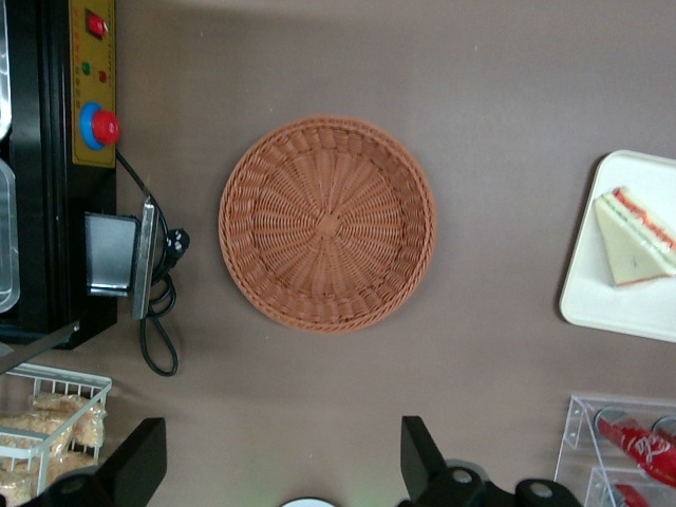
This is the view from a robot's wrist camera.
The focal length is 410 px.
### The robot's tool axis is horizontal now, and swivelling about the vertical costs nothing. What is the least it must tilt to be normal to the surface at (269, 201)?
87 degrees.

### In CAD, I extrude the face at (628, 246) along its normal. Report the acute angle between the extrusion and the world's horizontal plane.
2 degrees.

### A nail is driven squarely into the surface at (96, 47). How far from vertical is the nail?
90 degrees.

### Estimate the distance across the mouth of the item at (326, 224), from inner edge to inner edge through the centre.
27.2 centimetres.

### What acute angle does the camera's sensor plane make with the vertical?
81 degrees.

